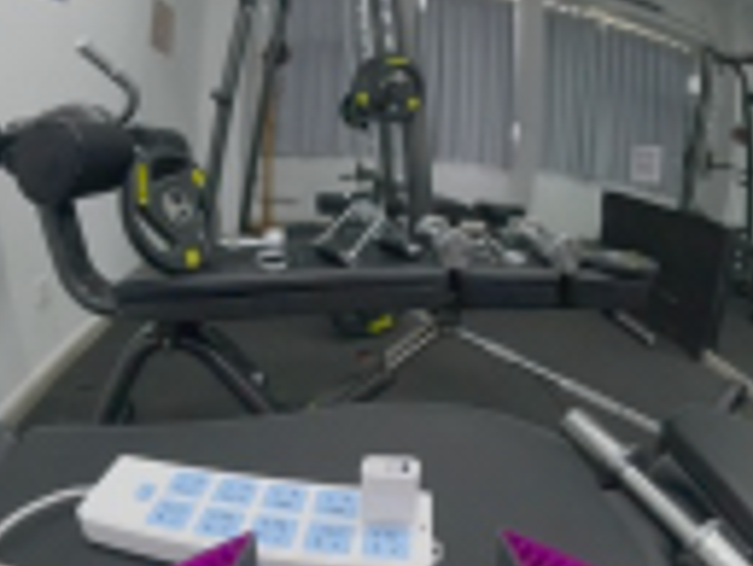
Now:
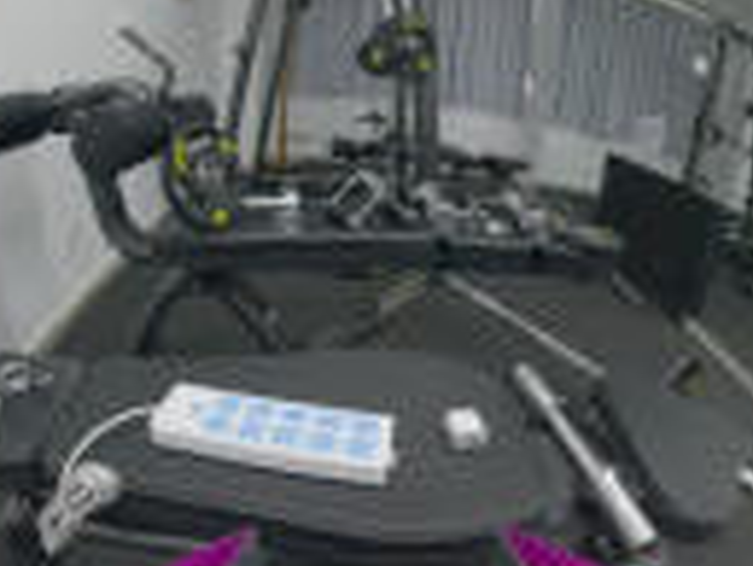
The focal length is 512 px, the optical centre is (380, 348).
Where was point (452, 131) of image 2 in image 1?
[442, 183]
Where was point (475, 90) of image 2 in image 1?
[462, 141]
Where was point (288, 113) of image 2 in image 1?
[272, 175]
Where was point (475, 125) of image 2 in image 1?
[465, 177]
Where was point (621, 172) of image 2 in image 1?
[620, 208]
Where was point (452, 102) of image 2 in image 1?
[439, 155]
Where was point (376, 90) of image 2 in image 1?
[362, 145]
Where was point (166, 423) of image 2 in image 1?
[101, 510]
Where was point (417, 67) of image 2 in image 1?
[405, 107]
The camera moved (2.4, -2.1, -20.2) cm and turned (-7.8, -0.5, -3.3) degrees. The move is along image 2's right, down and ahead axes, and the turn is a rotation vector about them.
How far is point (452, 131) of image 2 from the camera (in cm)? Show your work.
Match in image 1: (442, 183)
Lens distortion: too large to triangulate
Depth: about 453.4 cm
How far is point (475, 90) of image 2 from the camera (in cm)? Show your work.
Match in image 1: (462, 141)
Lens distortion: too large to triangulate
Depth: about 433.3 cm
